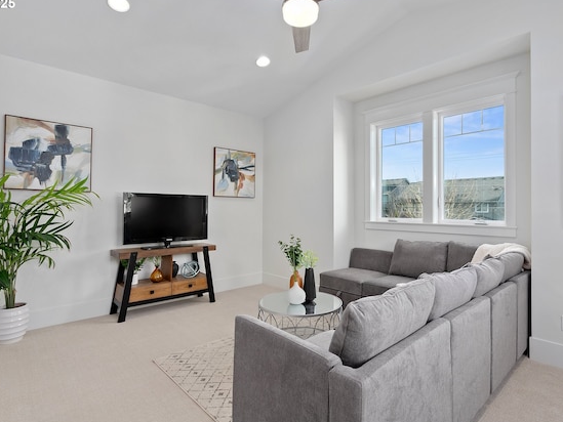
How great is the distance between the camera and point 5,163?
3.40 metres

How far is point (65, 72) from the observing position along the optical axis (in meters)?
3.73

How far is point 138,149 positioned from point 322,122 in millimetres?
2454

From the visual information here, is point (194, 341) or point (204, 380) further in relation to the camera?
point (194, 341)

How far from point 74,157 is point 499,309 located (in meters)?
4.31

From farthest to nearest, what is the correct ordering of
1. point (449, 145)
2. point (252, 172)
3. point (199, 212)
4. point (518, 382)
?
point (252, 172), point (199, 212), point (449, 145), point (518, 382)

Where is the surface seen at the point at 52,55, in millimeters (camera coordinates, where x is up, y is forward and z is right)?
(1596, 3508, -2343)

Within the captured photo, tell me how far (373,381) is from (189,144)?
4.24 meters

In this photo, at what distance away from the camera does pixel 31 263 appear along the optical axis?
3.54m

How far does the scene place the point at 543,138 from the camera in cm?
267

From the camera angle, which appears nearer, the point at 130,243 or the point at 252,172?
the point at 130,243

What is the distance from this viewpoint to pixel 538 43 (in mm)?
2699

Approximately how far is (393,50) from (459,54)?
31.4 inches

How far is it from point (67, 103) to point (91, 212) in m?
1.22

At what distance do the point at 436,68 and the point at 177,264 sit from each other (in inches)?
156

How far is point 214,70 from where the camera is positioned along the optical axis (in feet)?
13.7

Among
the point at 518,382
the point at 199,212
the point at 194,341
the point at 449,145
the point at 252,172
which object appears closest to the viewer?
the point at 518,382

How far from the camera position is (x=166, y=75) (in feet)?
13.5

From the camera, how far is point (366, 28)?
384 cm

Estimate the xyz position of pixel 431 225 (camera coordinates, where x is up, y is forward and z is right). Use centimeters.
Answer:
(-18, 389, 181)

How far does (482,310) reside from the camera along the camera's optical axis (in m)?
1.93

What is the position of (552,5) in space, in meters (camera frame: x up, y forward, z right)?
(1.71, 2.64, 2.25)

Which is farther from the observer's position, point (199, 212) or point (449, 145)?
point (199, 212)
